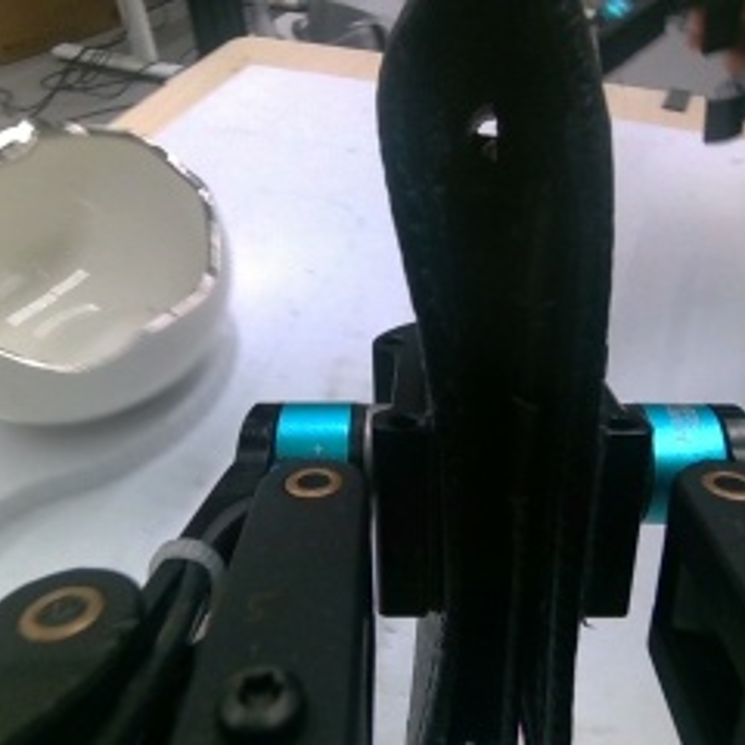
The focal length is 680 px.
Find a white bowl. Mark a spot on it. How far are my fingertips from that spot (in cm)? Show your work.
Where the fingertips would meet: at (483, 417), depth ≈ 11.4 cm
White bowl: at (45, 237), depth ≈ 31.6 cm
Ahead = object depth − fingertip depth = 31.6 − 11.4 = 20.2 cm
Right of the fingertips ≈ -18.9 cm
Down from the fingertips ≈ -7.1 cm
Straight-line distance = √(ahead² + right² + down²) = √(20.2² + (-18.9)² + (-7.1)²) = 28.6 cm
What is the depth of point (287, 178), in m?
0.48
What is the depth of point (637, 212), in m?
0.45
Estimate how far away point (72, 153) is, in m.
0.30
